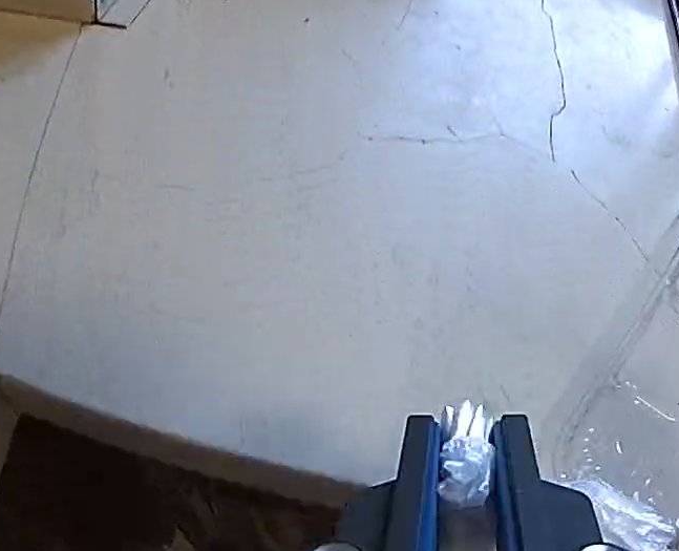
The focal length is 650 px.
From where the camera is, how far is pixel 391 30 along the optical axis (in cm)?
33.3

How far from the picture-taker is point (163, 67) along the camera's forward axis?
0.294m

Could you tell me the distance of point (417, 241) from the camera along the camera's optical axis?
262 millimetres

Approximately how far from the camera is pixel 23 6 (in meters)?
0.301

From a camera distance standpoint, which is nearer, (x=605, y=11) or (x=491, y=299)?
(x=491, y=299)

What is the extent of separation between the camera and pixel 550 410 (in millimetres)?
230

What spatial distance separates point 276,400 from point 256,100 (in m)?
0.142

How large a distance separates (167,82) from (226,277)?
0.362ft

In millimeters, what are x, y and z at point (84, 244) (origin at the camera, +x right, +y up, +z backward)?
(-100, 12, -240)

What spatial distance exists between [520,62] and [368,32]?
0.086 m

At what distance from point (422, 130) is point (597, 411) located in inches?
5.88

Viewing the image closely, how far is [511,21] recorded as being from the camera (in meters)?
0.357

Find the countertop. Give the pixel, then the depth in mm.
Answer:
(268, 193), 264 mm

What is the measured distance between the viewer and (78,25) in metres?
0.303

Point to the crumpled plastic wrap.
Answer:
[463, 465]

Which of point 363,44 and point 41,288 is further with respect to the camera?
point 363,44

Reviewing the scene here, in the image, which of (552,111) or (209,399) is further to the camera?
(552,111)

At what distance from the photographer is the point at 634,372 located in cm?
24.3

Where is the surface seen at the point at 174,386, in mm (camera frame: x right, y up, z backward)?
(-58, -38, -217)
